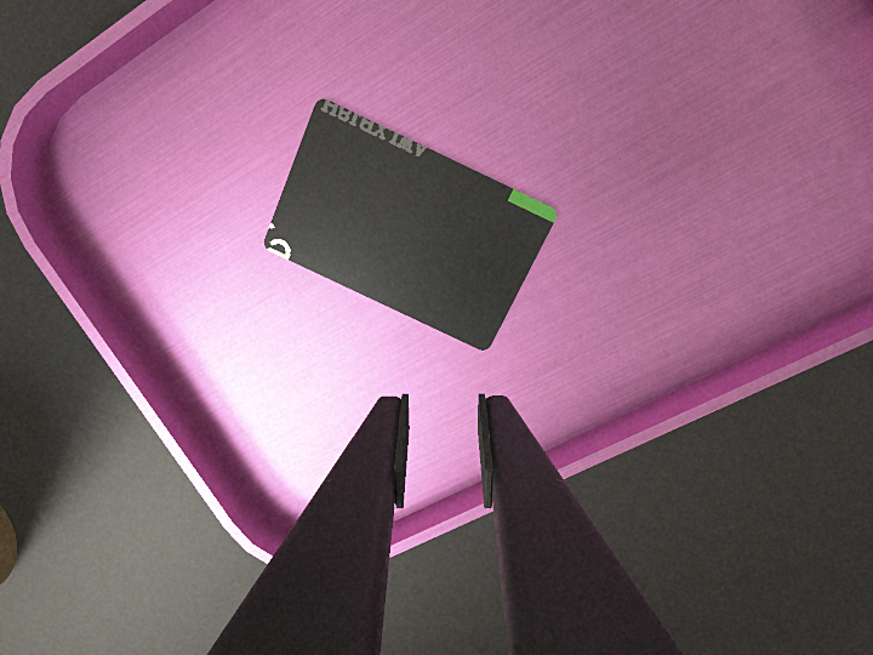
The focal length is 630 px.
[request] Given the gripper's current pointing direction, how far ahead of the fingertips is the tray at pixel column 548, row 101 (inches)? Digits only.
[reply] 3.8
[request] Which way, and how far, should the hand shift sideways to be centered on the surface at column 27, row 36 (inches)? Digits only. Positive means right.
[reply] -5.4
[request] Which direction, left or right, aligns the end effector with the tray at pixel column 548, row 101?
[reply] right
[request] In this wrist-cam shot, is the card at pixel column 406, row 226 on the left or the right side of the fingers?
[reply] left
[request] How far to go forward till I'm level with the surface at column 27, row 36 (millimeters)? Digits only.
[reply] 117
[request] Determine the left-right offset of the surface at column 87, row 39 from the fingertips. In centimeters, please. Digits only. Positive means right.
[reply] -11.7
